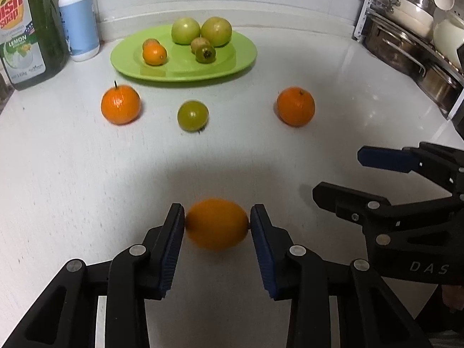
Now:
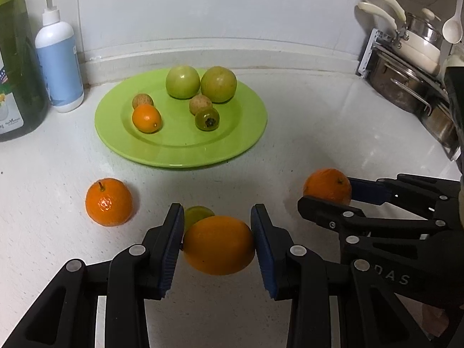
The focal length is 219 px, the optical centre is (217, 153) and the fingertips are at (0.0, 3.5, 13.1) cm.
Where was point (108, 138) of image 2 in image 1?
[122, 67]
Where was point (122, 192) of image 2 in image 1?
[132, 93]
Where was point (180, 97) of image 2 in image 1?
[183, 42]
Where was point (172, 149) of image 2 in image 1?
[175, 74]
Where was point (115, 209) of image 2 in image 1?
[126, 104]
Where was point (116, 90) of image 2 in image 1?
[128, 39]
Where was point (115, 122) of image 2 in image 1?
[127, 59]
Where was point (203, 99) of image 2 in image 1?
[202, 39]
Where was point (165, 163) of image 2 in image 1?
[170, 78]
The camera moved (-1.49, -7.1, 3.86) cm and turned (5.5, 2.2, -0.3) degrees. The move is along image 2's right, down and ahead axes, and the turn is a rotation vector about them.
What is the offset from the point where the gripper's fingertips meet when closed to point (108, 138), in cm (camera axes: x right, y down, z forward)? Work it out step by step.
Match in image 1: (122, 67)
Lens distortion: too large to triangulate
Depth: about 21.5 cm
Right of the camera: about -11.7 cm
Down from the camera: about -1.7 cm
From the fingertips = (right, down, depth) - fingertips = (-11.7, -1.7, 21.5) - (0.0, 3.5, 13.1) = (-11.7, -5.2, 8.4) cm
Would the fingertips close on that exact spot? no
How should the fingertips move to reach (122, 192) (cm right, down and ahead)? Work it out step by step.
Match in image 1: (132, 93)
Lens distortion: too large to triangulate
Depth: about 15.8 cm
Right of the camera: about -7.4 cm
Down from the camera: about 3.0 cm
From the fingertips = (right, down, depth) - fingertips = (-7.4, 3.0, 15.8) - (0.0, 3.5, 13.1) = (-7.4, -0.5, 2.7) cm
Would the fingertips close on that exact spot? no
